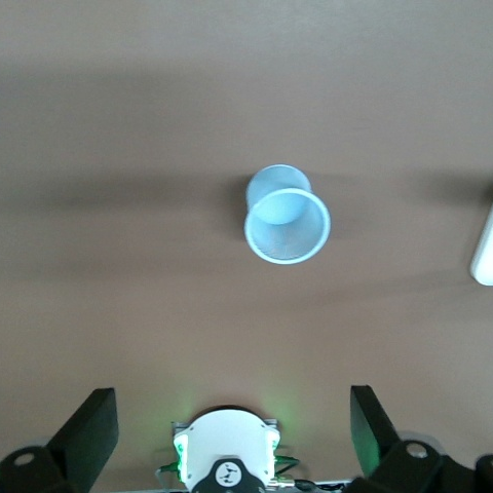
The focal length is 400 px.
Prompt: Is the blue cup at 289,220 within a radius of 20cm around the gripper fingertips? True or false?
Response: False

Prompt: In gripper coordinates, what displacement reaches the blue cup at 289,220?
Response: Right by 5.2cm; up by 5.4cm; forward by 36.6cm

